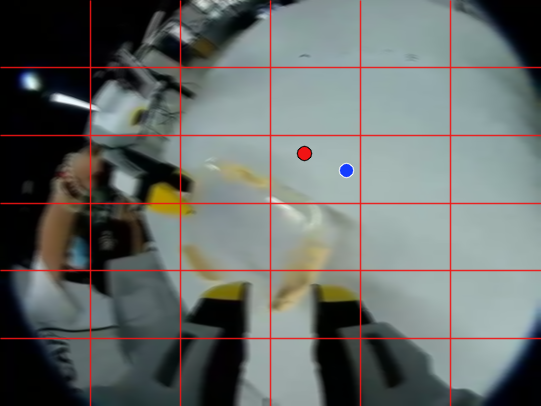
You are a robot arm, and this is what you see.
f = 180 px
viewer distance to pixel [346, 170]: 186 millimeters
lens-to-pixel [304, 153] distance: 220 millimeters
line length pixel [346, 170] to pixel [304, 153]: 60 millimeters
